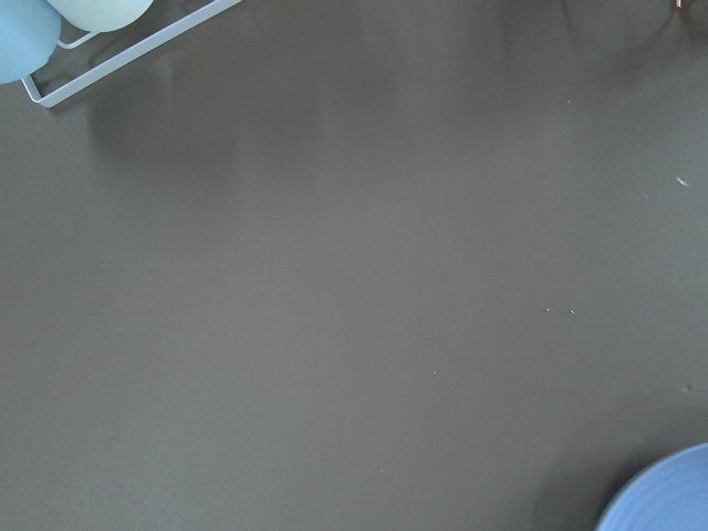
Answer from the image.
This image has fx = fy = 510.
Prompt: From the camera, how far is point (292, 71)?
A: 68.3 cm
B: 38.8 cm
Response: B

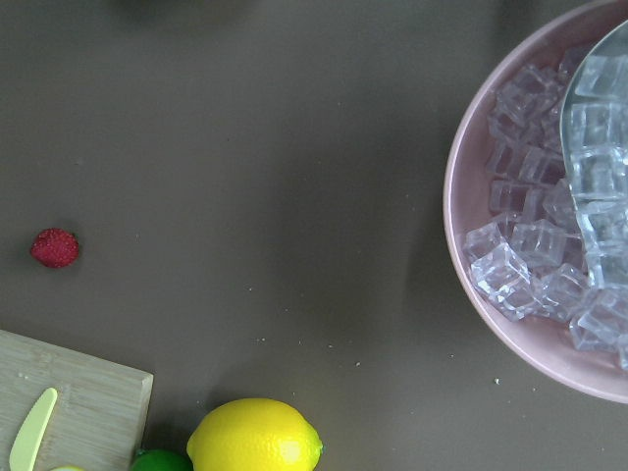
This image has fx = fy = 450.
Prompt: From the camera, how far is point (330, 396)?
A: 67.9 cm
B: 34.4 cm
Response: B

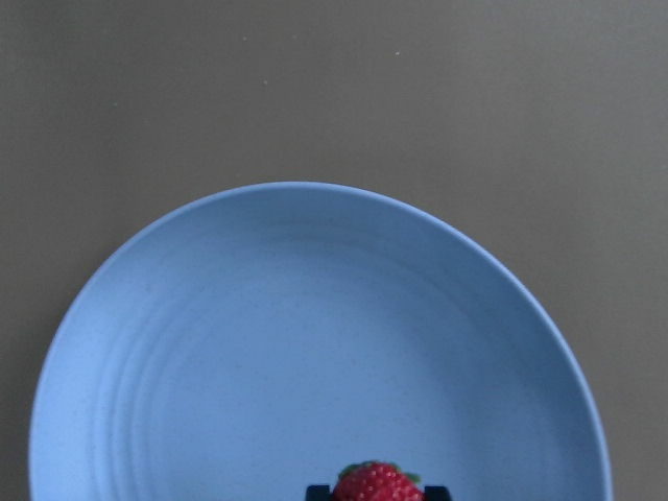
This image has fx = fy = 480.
Prompt: From the camera, how far is point (130, 201)?
A: 54.2 cm
B: 23.2 cm
C: 35.4 cm
D: 15.2 cm
Response: B

